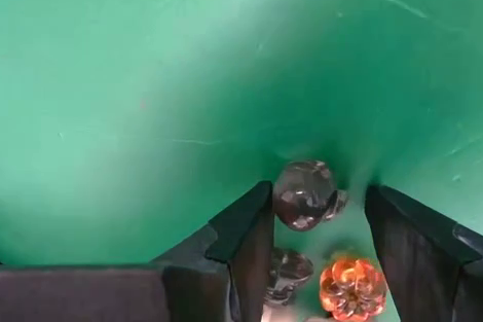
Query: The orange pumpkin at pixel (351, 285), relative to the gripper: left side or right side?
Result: Right.
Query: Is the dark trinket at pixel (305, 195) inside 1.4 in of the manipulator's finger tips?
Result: Yes.
